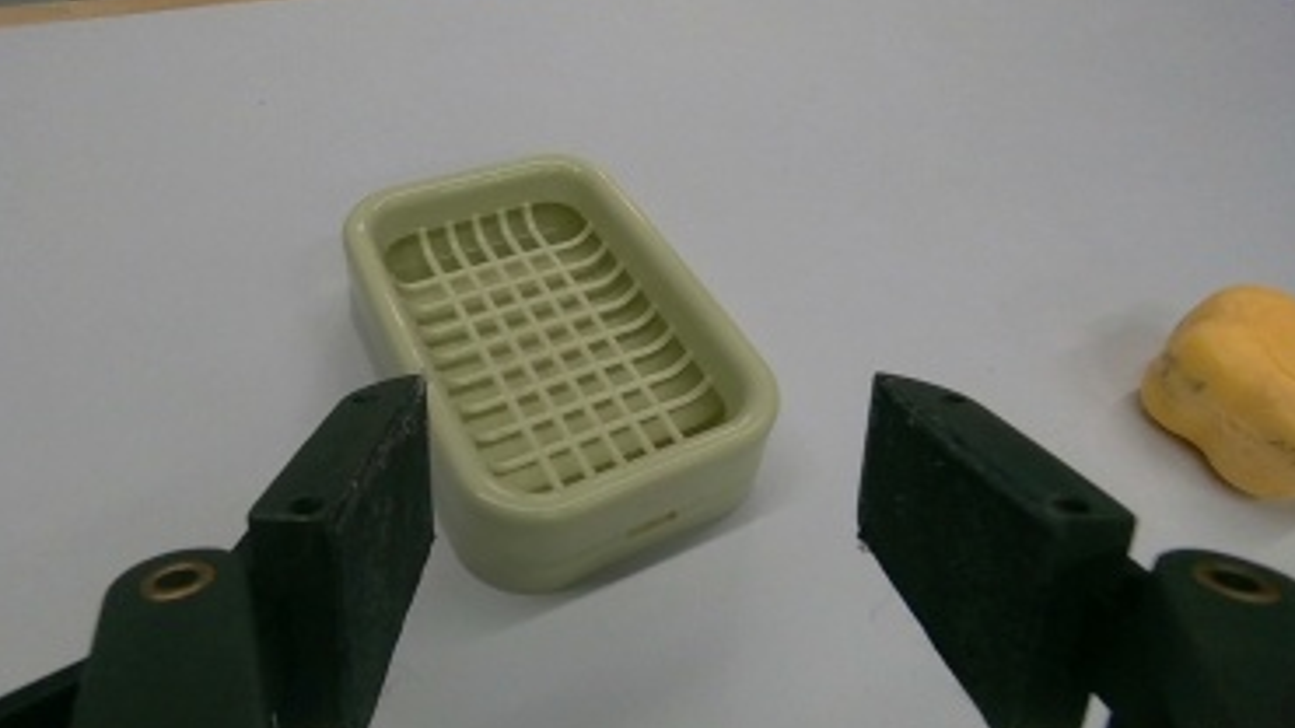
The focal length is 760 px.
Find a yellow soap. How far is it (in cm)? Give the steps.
Pixel: (1223, 393)
Endpoints: (1225, 288), (1225, 481)
Apparent span = 481 - 288 = 193 px
Actual span ≈ 5.8 cm
Distance from the camera = focal length * actual span / apparent span = 760 * 5.8 / 193 = 22.8 cm
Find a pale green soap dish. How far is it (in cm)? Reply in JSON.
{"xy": [533, 302], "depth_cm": 22.2}
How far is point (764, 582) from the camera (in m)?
0.188
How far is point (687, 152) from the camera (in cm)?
30.3
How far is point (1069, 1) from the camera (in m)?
0.423
